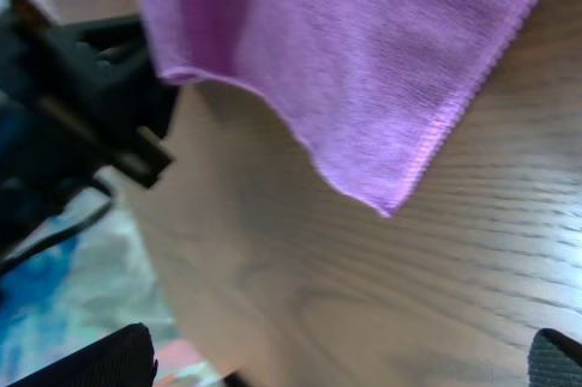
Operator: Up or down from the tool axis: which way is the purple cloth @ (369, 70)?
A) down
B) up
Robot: B
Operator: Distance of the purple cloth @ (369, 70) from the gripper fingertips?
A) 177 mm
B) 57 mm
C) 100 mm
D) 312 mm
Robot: C
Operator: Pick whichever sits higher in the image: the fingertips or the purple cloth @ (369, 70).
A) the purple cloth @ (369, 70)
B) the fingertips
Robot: A
